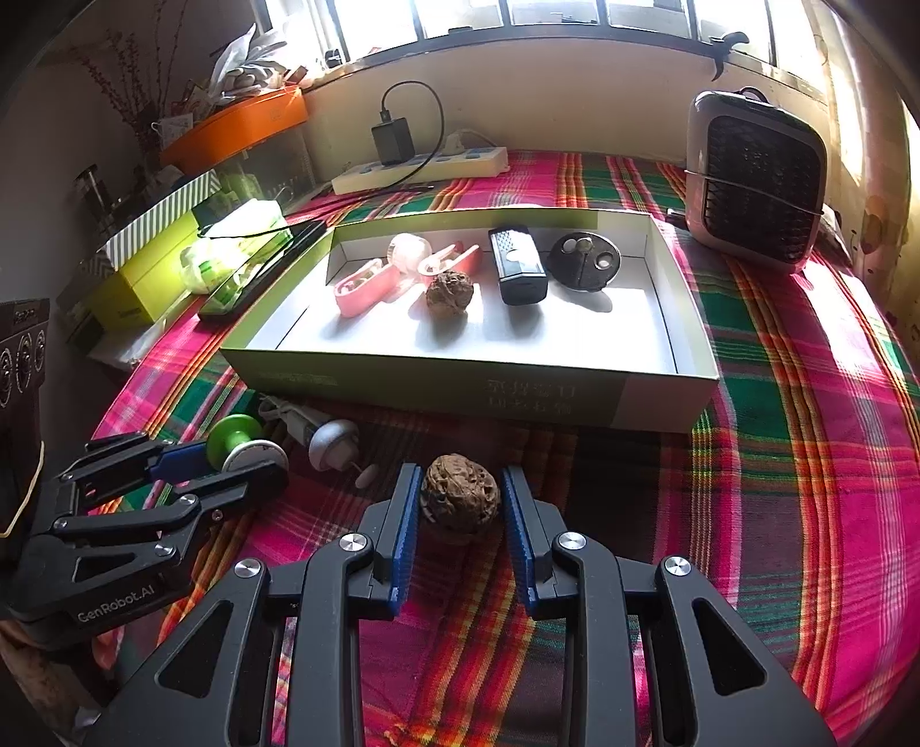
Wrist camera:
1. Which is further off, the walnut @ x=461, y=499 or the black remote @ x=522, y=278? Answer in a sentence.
As for the walnut @ x=461, y=499 and the black remote @ x=522, y=278, the farther away is the black remote.
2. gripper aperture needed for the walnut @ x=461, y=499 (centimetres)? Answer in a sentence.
The physical width of the walnut @ x=461, y=499 comes out to 2.5 cm.
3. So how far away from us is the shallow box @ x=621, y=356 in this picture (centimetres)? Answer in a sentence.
The shallow box @ x=621, y=356 lies at roughly 16.2 cm from the camera.
